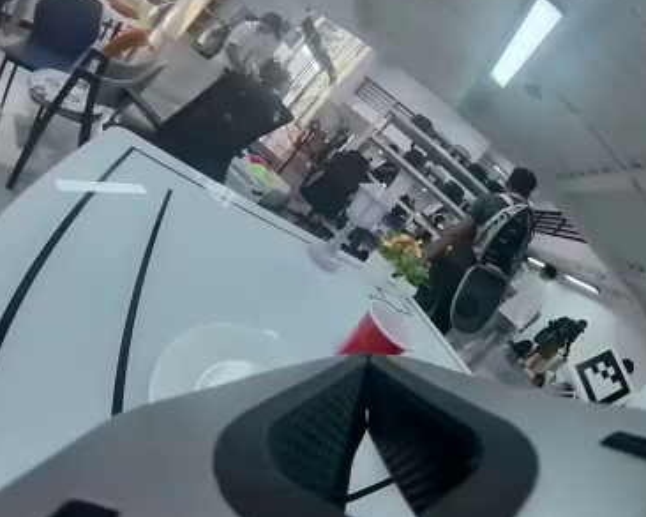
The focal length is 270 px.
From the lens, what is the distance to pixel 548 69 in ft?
4.914

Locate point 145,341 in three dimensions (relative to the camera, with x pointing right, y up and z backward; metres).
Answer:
(-0.127, -0.061, -0.177)

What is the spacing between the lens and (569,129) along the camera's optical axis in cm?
186.6

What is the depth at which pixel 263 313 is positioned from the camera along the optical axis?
0.967ft

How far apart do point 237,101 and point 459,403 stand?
1.062m

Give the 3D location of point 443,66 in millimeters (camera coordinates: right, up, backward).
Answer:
(1484, 2444, -2650)

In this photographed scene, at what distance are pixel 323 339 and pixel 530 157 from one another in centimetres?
410.2

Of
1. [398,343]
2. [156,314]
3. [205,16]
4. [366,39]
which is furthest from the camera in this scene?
[366,39]

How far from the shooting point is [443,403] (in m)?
0.069

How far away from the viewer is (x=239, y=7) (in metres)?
2.847

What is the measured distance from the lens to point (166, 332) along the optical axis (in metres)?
0.197

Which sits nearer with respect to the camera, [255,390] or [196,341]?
[255,390]

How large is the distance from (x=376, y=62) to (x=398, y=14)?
1.056 m

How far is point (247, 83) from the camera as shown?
0.812 m

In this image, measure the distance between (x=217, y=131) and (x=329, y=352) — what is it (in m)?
0.961

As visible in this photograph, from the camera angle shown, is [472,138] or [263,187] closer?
[263,187]

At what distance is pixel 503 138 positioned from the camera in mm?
2922

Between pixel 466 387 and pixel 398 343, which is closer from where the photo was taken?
pixel 466 387

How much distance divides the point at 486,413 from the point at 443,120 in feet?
14.191

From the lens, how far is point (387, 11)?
7.960 feet

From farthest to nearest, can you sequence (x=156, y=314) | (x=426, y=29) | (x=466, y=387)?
(x=426, y=29) > (x=156, y=314) > (x=466, y=387)

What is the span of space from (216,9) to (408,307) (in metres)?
4.507

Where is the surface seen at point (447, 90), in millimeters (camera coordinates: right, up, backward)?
(1717, 2371, -3067)
